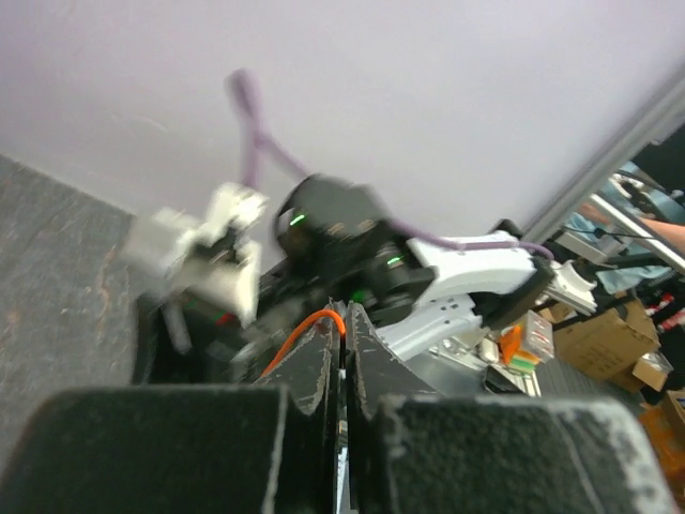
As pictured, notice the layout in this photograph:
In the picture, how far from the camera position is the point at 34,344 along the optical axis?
1.754 ft

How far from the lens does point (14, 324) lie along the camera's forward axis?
540mm

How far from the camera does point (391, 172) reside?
69.8 centimetres

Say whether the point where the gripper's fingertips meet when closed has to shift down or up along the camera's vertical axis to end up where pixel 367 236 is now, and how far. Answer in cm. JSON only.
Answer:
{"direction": "up", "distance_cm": 3.4}

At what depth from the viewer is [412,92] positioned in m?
0.619

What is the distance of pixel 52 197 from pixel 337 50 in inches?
21.02

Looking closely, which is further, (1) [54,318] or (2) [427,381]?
(2) [427,381]

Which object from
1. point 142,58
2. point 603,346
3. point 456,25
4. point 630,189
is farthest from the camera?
point 603,346

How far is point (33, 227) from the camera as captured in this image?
0.648 metres

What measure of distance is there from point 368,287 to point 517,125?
440mm

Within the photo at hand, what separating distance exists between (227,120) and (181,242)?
20.86 inches

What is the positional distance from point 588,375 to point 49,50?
3.068m

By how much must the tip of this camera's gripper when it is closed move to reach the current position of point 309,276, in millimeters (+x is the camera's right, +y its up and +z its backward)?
(-25, 6, -144)

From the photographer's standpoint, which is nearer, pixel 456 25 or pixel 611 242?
pixel 456 25

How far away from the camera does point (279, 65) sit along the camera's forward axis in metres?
0.619

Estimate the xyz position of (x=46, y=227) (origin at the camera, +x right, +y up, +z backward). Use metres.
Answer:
(-0.481, 0.048, -0.659)

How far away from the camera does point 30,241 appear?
0.630 m

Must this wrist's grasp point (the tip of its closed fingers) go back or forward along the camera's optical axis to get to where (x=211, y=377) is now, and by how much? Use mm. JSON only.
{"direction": "forward", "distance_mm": 87}

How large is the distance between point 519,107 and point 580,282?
0.893 meters

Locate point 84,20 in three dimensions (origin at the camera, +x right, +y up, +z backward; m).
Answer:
(-0.392, 0.350, -0.613)

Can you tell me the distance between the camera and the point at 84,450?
0.031 meters

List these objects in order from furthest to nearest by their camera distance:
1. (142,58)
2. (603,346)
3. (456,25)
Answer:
1. (603,346)
2. (142,58)
3. (456,25)

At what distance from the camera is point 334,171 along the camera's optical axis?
2.317 feet

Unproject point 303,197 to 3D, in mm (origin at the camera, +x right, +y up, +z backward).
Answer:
(-29, 38, -267)

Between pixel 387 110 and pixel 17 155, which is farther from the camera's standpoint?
pixel 17 155

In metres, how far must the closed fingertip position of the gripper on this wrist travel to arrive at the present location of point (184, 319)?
0.138

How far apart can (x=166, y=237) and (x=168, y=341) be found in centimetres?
8.2
